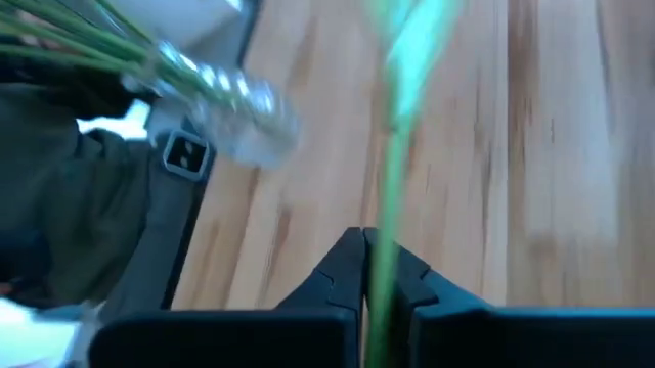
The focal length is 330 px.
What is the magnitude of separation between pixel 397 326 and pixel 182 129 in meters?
0.362

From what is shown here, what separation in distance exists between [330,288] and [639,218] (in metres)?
0.150

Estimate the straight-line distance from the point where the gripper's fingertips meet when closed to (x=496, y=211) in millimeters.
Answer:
102

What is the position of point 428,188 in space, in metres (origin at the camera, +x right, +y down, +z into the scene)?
(0.058, 0.002, 0.207)

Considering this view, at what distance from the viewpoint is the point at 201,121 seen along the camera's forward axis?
10.25 inches

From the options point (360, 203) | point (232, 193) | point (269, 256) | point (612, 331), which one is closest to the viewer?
point (612, 331)

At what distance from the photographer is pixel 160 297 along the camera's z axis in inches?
13.61

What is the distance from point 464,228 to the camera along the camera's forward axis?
0.185 metres

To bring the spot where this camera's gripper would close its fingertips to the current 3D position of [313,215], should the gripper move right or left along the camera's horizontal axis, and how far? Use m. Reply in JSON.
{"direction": "left", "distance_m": 0.027}

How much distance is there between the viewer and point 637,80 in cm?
15.7

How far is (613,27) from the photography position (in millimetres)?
171

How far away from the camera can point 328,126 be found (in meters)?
0.286

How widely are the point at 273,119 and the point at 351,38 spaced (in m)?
0.109

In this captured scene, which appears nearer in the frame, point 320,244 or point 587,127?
point 587,127

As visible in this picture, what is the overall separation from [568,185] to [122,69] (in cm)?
27.8

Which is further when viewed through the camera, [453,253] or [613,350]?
[453,253]

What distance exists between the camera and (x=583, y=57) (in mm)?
175

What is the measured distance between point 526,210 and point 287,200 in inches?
7.23

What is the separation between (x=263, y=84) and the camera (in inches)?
11.09

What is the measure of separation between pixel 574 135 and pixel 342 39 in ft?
0.724

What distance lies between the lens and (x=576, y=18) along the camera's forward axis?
18.4 centimetres

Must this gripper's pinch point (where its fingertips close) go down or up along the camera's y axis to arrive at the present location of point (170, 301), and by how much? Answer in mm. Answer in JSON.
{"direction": "down", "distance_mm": 105}

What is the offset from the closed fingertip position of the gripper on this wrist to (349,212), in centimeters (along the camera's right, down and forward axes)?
(0.0, 0.1, 13.1)

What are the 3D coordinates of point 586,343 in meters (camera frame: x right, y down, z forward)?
(0.028, 0.017, 0.036)

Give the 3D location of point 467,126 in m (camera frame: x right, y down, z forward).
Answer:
(0.082, -0.036, 0.204)

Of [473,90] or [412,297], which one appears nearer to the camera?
[412,297]

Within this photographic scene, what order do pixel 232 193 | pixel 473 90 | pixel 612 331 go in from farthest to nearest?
pixel 232 193 > pixel 473 90 > pixel 612 331
